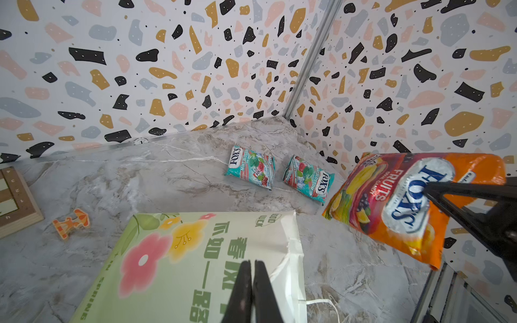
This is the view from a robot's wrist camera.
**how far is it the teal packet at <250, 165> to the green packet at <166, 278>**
Just about 37.7 centimeters.

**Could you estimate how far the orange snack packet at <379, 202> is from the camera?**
Roughly 21.3 centimeters.

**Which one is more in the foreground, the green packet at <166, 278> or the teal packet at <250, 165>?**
Pretty sure it's the green packet.

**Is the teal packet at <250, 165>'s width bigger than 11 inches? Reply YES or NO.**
NO

